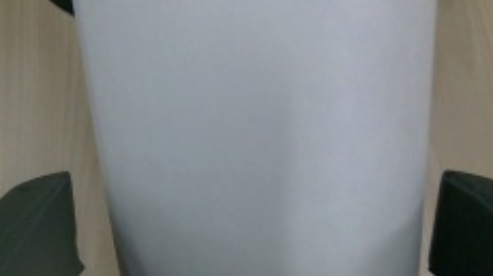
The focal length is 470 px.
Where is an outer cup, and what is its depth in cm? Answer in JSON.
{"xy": [254, 13], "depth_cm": 6.1}
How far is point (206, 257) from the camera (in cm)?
7.3
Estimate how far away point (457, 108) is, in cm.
22.7
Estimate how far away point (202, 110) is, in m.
0.066
